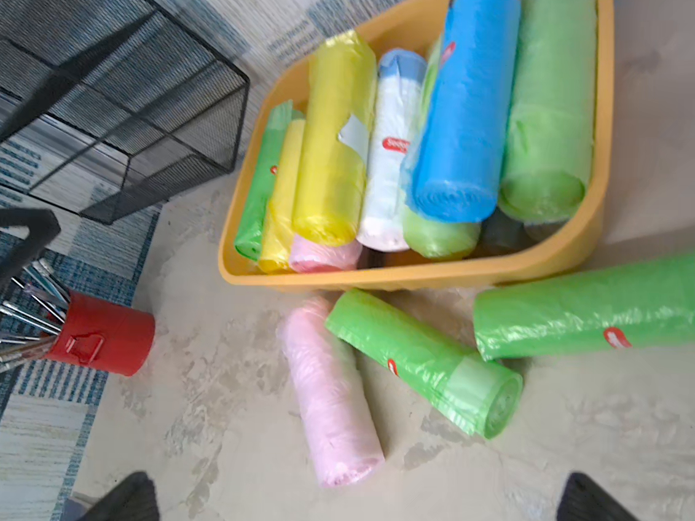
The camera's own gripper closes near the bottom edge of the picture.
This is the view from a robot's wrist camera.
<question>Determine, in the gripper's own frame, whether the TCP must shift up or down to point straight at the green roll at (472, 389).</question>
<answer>Down</answer>
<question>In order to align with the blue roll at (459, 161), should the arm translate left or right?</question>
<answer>Right</answer>
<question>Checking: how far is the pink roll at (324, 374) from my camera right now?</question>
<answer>Approximately 327mm</answer>
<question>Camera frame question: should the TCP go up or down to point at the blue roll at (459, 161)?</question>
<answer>Up</answer>
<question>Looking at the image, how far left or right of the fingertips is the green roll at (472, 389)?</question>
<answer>69mm to the right</answer>
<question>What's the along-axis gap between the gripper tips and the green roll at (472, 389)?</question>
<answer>Approximately 133mm</answer>
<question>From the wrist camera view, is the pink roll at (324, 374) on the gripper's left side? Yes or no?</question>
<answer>Yes</answer>
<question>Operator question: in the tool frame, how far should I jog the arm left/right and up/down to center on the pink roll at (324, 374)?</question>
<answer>27mm to the left, 128mm down</answer>
